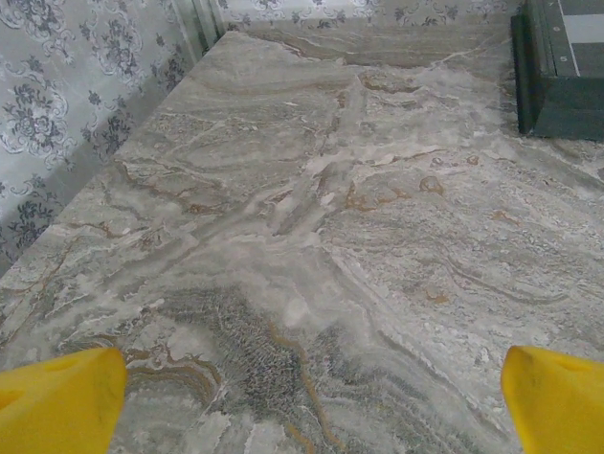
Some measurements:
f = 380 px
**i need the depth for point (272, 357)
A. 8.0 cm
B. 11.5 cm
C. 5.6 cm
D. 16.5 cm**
D. 16.5 cm

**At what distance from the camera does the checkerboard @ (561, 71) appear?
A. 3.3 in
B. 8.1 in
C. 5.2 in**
B. 8.1 in

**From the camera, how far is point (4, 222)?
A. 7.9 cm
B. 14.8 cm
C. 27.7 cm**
C. 27.7 cm

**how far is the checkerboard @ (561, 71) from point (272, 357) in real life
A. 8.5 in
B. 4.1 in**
A. 8.5 in

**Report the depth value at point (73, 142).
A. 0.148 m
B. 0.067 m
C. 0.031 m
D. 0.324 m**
D. 0.324 m

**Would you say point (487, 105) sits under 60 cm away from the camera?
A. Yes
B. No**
A. Yes

